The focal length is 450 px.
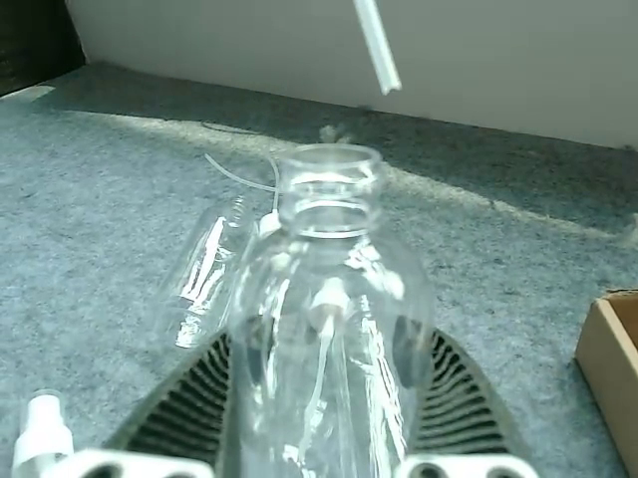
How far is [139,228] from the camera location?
0.335 metres

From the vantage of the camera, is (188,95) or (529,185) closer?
(529,185)

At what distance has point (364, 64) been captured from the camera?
1.501ft

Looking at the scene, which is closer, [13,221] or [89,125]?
[13,221]

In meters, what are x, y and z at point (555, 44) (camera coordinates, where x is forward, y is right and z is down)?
(0.367, 0.183, -0.159)

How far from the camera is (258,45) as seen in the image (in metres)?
0.506

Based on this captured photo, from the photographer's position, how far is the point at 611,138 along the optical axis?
1.263 ft

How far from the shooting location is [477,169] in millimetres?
372

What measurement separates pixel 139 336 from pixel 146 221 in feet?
0.379

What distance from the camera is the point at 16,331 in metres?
0.262

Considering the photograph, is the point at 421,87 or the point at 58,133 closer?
the point at 421,87

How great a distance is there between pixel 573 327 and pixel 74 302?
291 mm

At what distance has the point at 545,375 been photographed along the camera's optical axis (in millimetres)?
220

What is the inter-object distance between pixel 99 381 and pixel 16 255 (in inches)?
5.83

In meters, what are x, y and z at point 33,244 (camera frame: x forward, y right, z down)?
(0.327, -0.215, 0.003)

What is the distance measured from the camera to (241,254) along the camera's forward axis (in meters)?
0.305

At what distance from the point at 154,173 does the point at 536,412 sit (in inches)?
13.60
